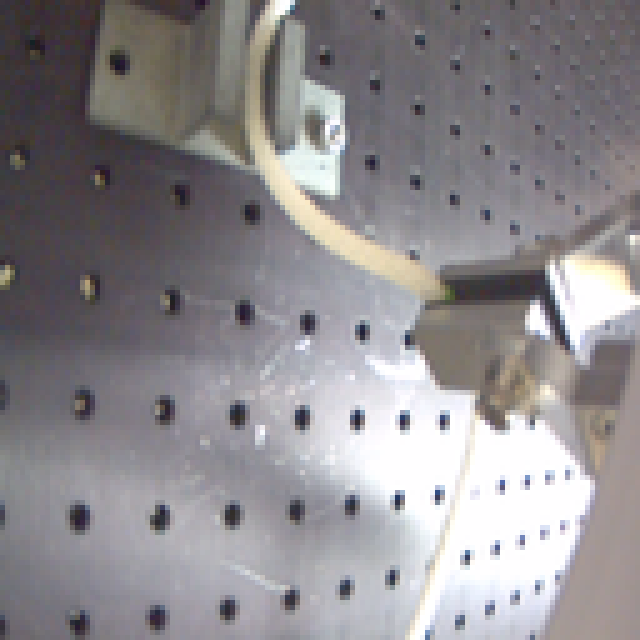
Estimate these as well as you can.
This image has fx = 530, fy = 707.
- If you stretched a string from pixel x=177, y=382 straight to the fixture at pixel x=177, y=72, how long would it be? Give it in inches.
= 2.7
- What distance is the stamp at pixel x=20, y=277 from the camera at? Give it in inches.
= Not in view
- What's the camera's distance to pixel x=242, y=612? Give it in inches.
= 6.4
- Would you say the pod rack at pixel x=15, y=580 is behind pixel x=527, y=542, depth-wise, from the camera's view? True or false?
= Not in the image
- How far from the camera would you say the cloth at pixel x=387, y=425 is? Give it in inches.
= Not in view
